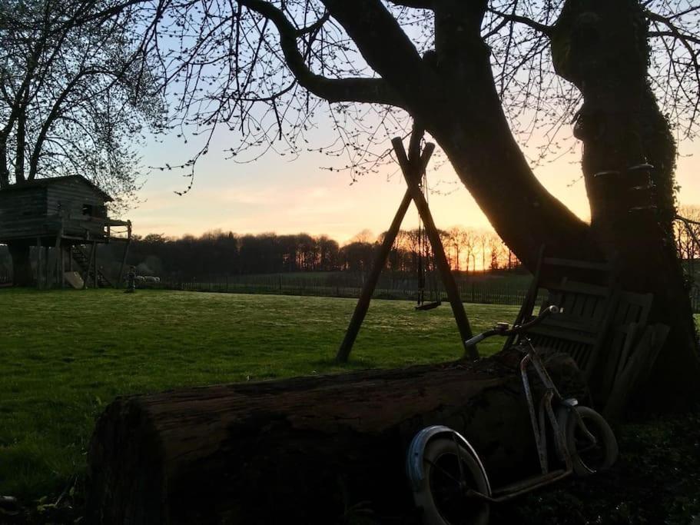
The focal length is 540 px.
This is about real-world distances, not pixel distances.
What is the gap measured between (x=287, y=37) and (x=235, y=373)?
5195mm

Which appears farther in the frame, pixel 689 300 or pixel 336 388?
pixel 689 300

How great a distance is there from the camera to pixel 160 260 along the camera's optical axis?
7031cm

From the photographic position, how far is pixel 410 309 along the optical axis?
25.8 meters

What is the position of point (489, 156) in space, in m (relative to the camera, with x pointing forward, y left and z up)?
(5.93, -1.54, 1.17)

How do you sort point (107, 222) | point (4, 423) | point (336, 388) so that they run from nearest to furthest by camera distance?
point (336, 388), point (4, 423), point (107, 222)

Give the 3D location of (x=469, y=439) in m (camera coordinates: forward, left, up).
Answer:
(3.65, -0.81, -1.20)

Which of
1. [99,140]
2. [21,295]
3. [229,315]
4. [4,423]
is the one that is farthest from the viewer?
[21,295]

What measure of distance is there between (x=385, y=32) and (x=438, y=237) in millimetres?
3161

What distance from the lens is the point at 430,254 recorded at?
30.6 ft

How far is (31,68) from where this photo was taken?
895 centimetres

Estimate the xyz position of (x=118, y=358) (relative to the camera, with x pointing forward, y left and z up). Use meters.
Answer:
(10.10, 4.34, -1.80)

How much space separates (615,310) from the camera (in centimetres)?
579

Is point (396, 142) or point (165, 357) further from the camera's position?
point (165, 357)

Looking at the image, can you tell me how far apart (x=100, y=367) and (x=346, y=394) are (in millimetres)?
7114

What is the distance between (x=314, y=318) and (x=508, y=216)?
15.4 meters

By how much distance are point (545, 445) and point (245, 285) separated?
4593 centimetres

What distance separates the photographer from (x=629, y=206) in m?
5.75

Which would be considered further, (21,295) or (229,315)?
(21,295)

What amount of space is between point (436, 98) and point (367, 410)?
3.88m

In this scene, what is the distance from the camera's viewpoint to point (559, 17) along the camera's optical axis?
707 centimetres

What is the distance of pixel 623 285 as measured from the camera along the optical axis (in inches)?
228

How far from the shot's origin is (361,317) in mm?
8945
